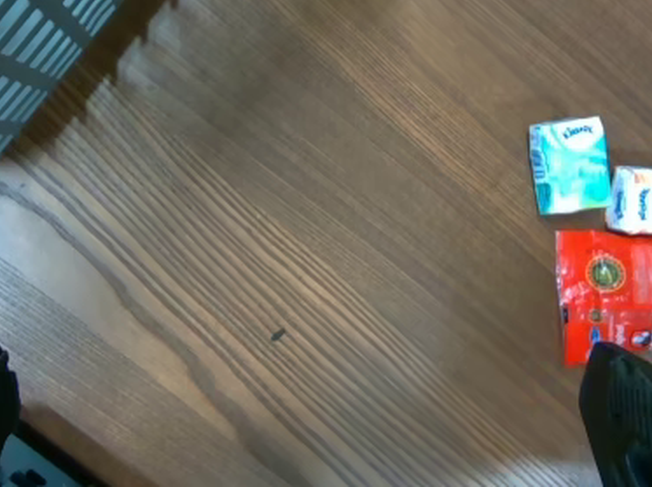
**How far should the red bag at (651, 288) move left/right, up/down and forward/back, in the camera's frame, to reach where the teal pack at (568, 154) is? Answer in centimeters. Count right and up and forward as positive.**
[-7.0, 10.6, -0.8]

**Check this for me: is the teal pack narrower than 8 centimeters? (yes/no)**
yes

